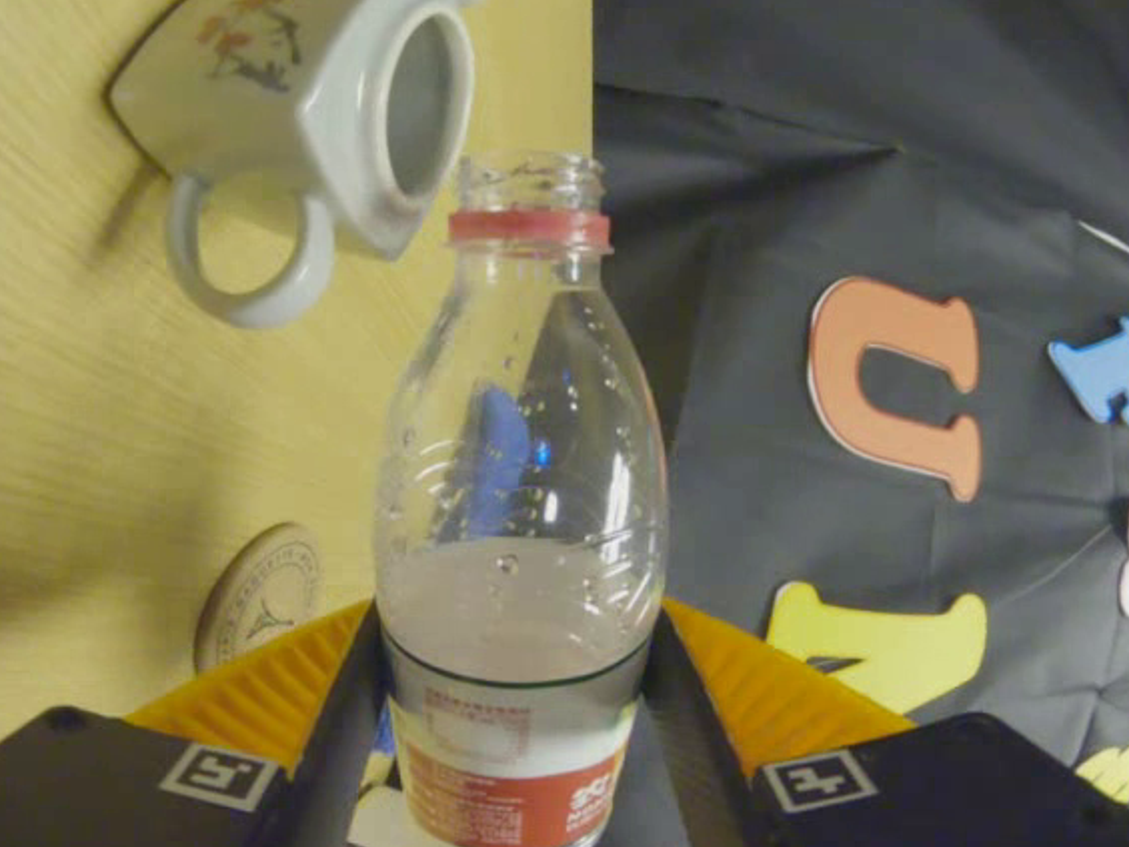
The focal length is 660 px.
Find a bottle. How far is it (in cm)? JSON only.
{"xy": [523, 495], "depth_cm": 9.8}
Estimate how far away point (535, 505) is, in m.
0.10
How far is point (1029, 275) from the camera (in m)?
0.74
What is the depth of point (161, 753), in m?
0.06
